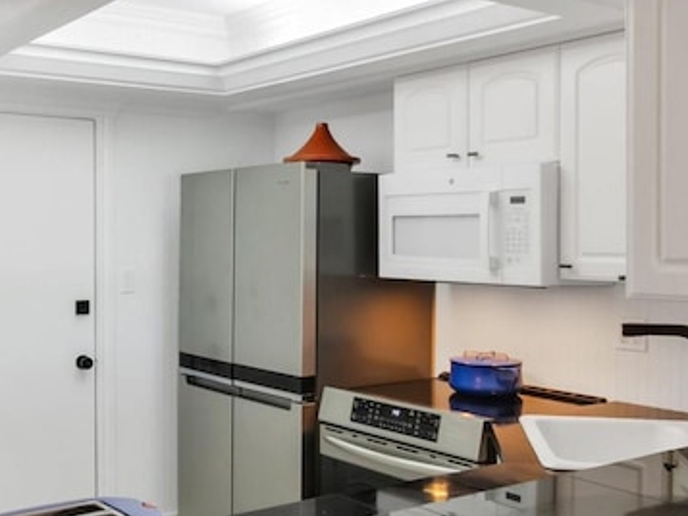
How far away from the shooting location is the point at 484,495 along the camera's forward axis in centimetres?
154

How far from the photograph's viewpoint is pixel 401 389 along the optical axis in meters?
3.47

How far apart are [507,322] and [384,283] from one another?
0.48 m

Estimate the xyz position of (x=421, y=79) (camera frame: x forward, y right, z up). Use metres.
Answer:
(3.48, 0.28, 0.65)

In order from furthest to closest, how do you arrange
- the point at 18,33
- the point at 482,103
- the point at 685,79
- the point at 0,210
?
the point at 0,210, the point at 482,103, the point at 18,33, the point at 685,79

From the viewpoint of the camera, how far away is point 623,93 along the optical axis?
2869 mm

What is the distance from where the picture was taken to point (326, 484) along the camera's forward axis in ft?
11.2

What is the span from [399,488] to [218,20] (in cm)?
249

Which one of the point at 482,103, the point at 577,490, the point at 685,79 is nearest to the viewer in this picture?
the point at 577,490

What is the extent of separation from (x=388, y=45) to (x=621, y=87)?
0.78 meters

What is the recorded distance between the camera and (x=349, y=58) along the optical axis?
11.0 feet

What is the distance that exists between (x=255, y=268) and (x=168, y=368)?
3.20 ft

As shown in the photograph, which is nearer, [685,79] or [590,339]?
[685,79]

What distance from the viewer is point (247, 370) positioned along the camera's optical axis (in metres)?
3.73

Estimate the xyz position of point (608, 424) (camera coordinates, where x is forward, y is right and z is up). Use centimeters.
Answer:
(287, 78, -49)

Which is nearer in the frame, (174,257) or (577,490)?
(577,490)

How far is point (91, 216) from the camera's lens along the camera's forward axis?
13.5 ft

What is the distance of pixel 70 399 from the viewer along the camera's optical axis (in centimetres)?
407

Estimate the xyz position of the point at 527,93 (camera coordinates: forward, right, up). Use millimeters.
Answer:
(3131, 590, 536)

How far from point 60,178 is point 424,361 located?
69.3 inches

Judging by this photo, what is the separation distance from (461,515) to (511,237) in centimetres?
178

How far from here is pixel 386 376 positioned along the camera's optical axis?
3.65 metres
